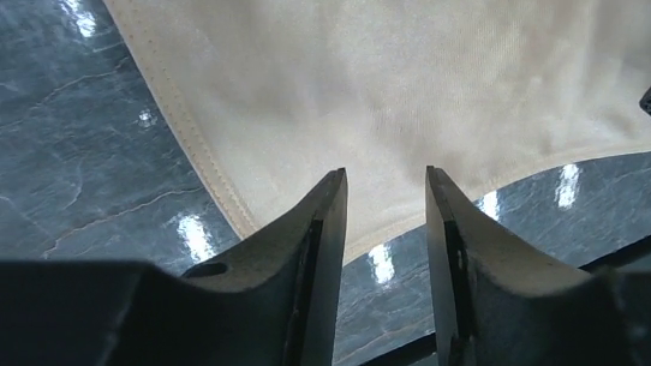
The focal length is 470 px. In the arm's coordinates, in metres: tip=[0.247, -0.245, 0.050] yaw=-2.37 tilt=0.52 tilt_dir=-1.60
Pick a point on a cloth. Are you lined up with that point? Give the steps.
Cloth: at (381, 5)
Going straight down, the gripper lands at: (343, 118)
Gap right in the picture ≈ 0.016 m
Gap up in the picture ≈ 0.043 m
Picture right, in the arm's axes = (cos(yaw), sin(yaw)) = (cos(-2.37), sin(-2.37)) = (-0.717, -0.697)
Picture up, in the arm's axes = (-sin(yaw), cos(yaw)) = (0.697, -0.717)
Move = gap right * picture right + gap up * picture up = 0.016 * (-0.717, -0.697) + 0.043 * (0.697, -0.717) = (0.018, -0.042) m
Target = tip + move = (0.247, -0.245) + (0.018, -0.042) = (0.265, -0.287) m
Length of the move = sqrt(0.018^2 + (-0.042)^2) = 0.046 m
Lined up (within 0.02 m)? 0.046 >= 0.02, so no
